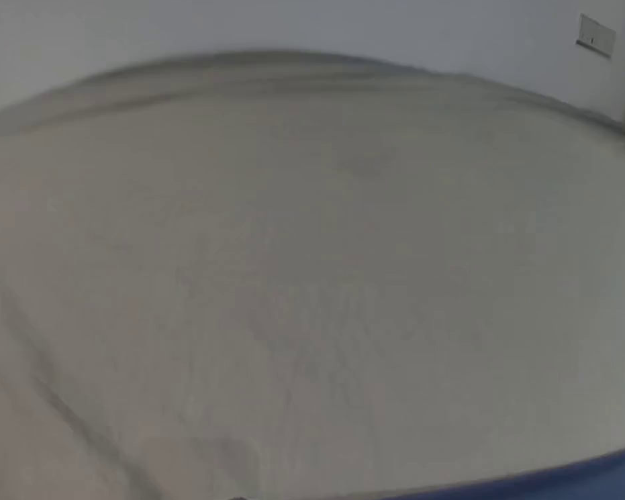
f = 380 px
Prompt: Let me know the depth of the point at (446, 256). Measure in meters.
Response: 0.286

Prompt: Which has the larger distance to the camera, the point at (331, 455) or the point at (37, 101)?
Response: point at (37, 101)

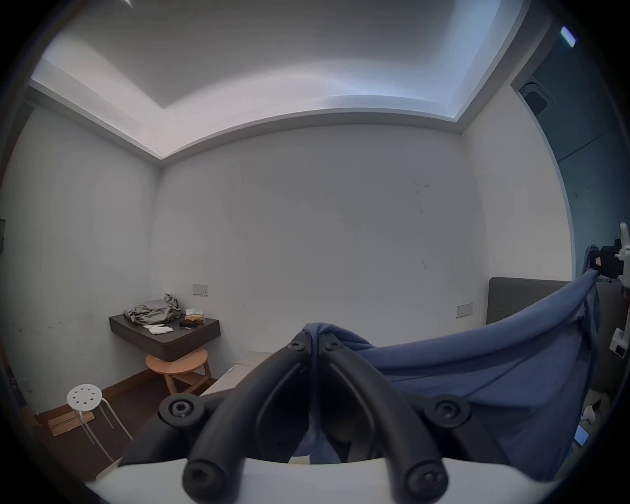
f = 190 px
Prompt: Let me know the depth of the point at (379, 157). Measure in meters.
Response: 1.291

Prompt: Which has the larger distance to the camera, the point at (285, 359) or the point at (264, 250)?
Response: point at (264, 250)

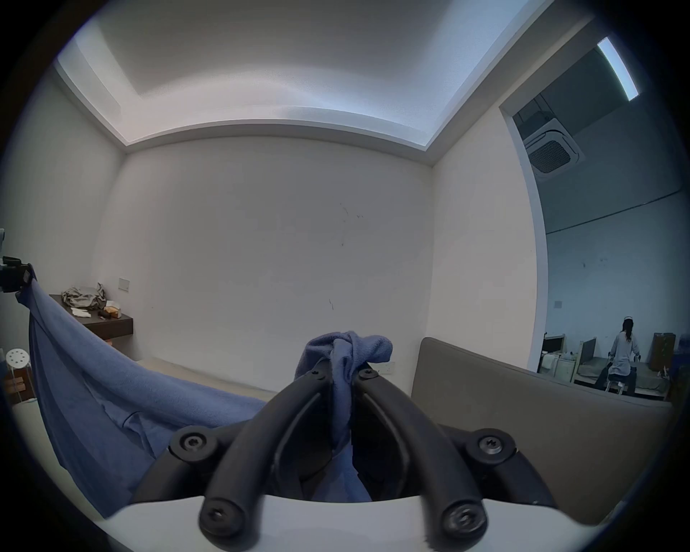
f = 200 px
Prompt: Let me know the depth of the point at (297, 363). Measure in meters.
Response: 1.212

